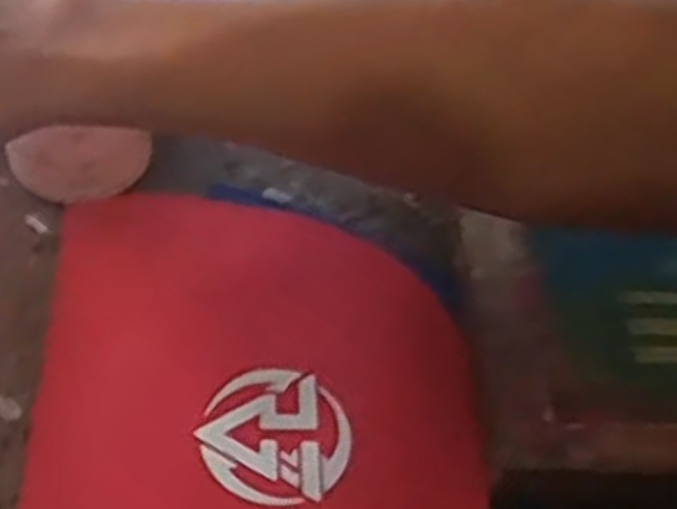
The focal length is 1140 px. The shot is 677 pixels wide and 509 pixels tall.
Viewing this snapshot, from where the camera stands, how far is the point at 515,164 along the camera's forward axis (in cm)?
38.4

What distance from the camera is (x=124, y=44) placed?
401mm

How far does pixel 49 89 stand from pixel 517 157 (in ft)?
0.548

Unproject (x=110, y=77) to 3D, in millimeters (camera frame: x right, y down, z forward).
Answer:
(-82, -63, 404)

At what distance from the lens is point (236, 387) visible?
58.7cm

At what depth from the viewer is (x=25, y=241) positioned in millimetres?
643

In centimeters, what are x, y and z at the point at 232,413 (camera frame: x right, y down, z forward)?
(-5.4, 8.1, 57.7)

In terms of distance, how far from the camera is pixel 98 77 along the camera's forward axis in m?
0.404

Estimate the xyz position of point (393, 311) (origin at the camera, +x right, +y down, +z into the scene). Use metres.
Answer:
(0.029, 0.031, 0.626)

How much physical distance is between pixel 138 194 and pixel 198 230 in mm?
42

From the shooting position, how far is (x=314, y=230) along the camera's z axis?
0.643 meters

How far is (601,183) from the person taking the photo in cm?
37.8

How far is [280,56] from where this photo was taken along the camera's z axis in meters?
0.387

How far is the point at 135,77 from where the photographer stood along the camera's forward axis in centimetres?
40.3

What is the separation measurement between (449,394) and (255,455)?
4.25 inches
